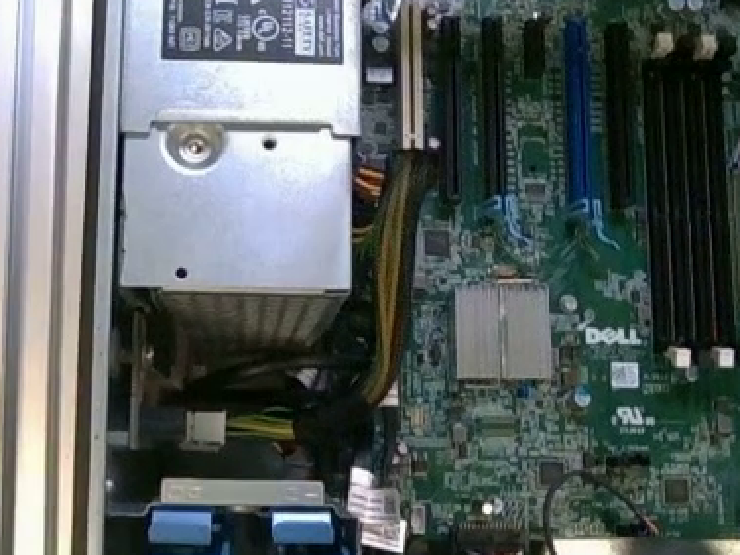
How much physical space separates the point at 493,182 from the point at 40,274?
218 millimetres

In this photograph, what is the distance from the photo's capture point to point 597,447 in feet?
1.18

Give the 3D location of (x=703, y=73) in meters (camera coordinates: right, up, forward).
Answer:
(0.157, 0.096, 0.402)

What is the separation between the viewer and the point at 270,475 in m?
0.27

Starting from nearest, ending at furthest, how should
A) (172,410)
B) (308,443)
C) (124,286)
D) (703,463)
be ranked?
(124,286), (172,410), (308,443), (703,463)

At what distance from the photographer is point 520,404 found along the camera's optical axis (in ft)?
1.17

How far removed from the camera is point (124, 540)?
20.0 centimetres

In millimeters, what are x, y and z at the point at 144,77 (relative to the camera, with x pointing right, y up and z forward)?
(-61, 54, 210)

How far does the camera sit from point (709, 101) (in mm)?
398

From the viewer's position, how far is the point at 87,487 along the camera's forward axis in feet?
0.60

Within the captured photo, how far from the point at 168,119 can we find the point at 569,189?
0.735 ft

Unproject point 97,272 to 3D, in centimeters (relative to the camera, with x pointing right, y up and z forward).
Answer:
(-7.1, 0.1, 19.5)

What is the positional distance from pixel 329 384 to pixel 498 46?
0.18 meters

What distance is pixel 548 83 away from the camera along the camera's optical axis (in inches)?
15.42

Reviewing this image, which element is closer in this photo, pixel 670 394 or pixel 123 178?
pixel 123 178

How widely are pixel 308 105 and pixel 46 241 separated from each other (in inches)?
8.06

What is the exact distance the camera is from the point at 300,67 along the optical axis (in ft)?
0.71

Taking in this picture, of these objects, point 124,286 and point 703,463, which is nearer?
point 124,286

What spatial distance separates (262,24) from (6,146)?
211mm

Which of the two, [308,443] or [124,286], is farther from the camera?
[308,443]

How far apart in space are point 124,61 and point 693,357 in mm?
277

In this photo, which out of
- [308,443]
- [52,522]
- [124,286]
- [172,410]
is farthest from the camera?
[52,522]

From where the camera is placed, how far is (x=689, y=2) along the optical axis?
40.4 cm
